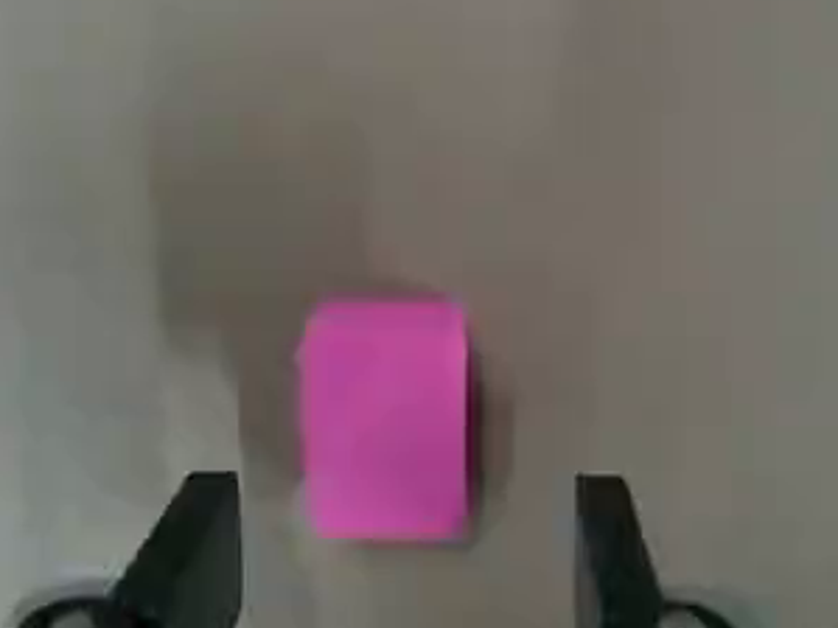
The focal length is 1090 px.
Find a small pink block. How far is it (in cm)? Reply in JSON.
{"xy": [385, 365], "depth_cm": 15.5}
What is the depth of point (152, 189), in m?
0.163
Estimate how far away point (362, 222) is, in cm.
16.4
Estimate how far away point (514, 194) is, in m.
0.163
